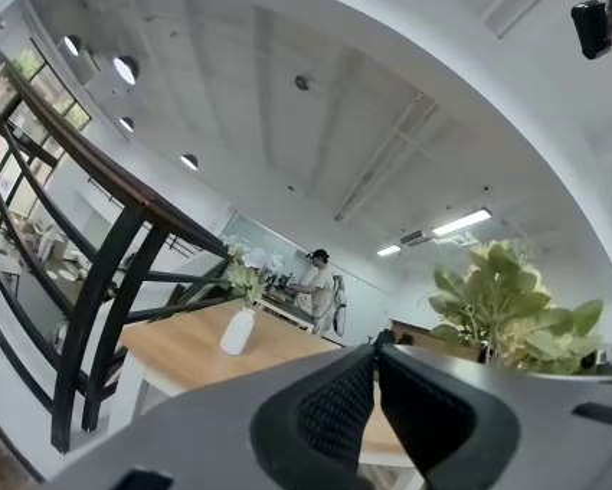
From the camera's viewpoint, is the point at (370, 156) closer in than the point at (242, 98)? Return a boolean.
True
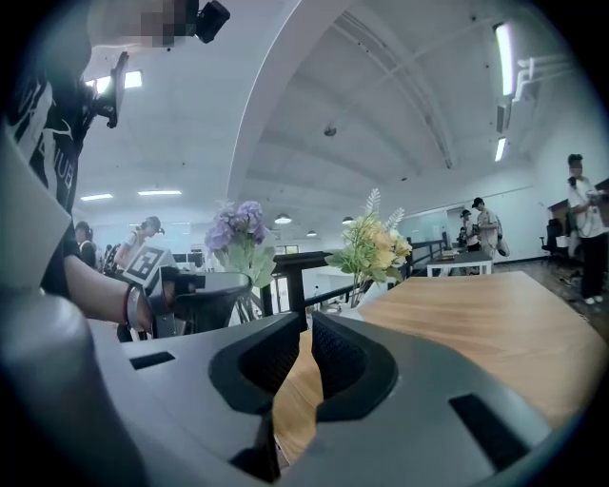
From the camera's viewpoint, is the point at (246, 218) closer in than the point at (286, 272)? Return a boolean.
True
